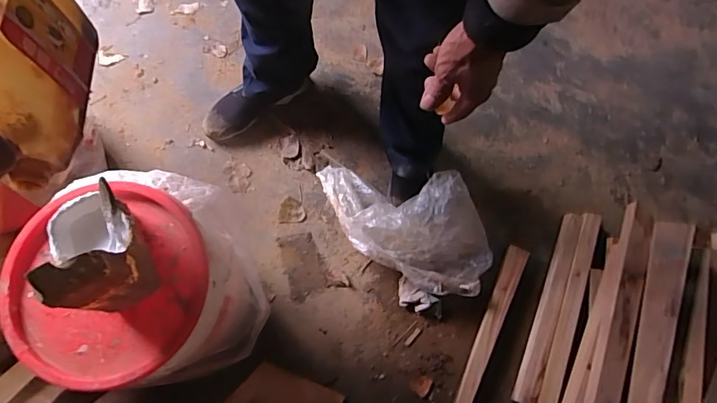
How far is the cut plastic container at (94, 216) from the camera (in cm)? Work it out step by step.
Edges: (46, 229), (127, 211)
Physical size ≈ 11.6 cm
Apparent size = √((127 − 46)² + (229 − 211)²) = 83 px
Focal length ≈ 460 px
Depth = focal length × physical size ÷ apparent size = 460 × 11.6 ÷ 83 = 64.3 cm
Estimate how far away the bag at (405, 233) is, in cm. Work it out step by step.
Edges: (317, 173), (479, 291)
Physical size ≈ 43.7 cm
Apparent size = √((479 − 317)² + (291 − 173)²) = 200 px
Depth = focal length × physical size ÷ apparent size = 460 × 43.7 ÷ 200 = 100.5 cm
